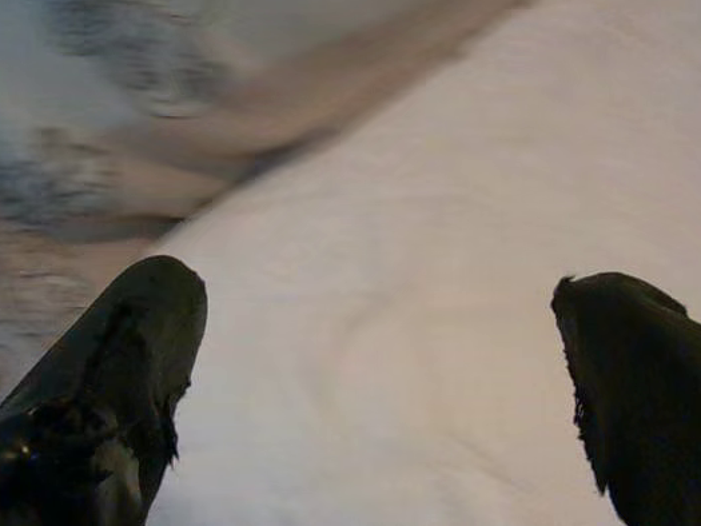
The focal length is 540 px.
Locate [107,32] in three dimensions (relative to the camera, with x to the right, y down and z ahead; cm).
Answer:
(-15.6, -14.7, 33.9)

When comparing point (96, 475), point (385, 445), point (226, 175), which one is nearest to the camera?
point (96, 475)

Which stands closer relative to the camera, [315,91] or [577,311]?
[577,311]

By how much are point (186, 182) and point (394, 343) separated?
210 mm

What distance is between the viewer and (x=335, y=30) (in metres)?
0.53

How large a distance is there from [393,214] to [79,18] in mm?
263

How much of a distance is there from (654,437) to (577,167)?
19.59 inches

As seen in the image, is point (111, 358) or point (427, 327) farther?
point (427, 327)

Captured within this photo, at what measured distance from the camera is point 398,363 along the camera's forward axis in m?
0.34

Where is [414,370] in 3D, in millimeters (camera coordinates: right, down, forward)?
(39, 66, 339)

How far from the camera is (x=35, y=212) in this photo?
32.8 cm

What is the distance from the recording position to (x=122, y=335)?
0.242 ft

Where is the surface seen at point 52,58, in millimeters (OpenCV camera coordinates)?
(-178, -122, 316)

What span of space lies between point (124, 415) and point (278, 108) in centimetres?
44.9

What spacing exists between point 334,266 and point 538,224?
0.18 metres

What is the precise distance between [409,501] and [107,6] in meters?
0.34

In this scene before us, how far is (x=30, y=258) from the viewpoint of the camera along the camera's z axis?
0.31 metres

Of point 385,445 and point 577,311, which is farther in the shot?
point 385,445

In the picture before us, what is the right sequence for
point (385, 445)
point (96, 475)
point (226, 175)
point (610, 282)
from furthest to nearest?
1. point (226, 175)
2. point (385, 445)
3. point (610, 282)
4. point (96, 475)

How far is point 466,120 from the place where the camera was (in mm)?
584

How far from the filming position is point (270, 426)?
0.31 metres

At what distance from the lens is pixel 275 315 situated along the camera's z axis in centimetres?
36.8

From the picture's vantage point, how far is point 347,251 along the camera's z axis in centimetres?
41.6
